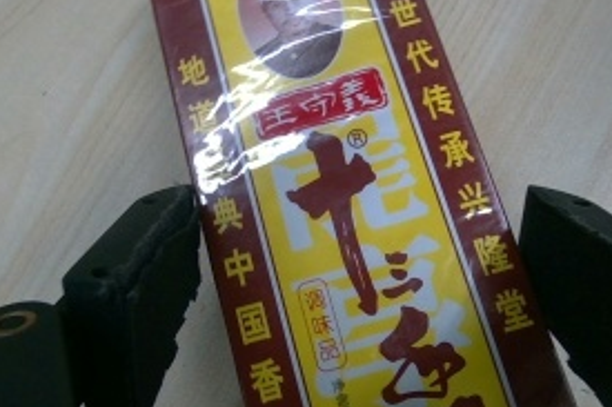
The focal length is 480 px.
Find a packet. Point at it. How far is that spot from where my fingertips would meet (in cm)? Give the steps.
Where the fingertips would meet: at (357, 219), depth ≈ 11.4 cm
Packet: at (397, 359), depth ≈ 9.1 cm
Ahead = object depth - fingertip depth = 9.1 - 11.4 = -2.3 cm
Right of the fingertips ≈ 0.6 cm
Down from the fingertips ≈ 2.5 cm
Distance = √(ahead² + right² + down²) = √((-2.3)² + 0.6² + 2.5²) = 3.4 cm
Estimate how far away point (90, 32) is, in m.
0.14
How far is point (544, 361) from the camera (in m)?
0.09
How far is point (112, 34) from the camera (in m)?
0.14
